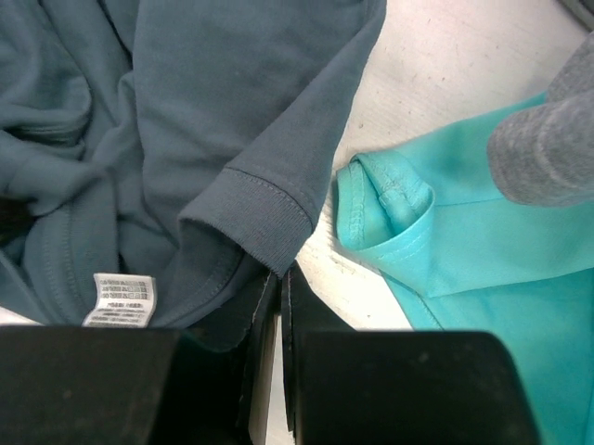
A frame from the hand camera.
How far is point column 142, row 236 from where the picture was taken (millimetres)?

198

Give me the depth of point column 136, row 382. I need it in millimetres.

31

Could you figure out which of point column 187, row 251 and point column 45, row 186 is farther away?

point column 45, row 186

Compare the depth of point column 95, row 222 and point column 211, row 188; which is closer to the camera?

point column 211, row 188

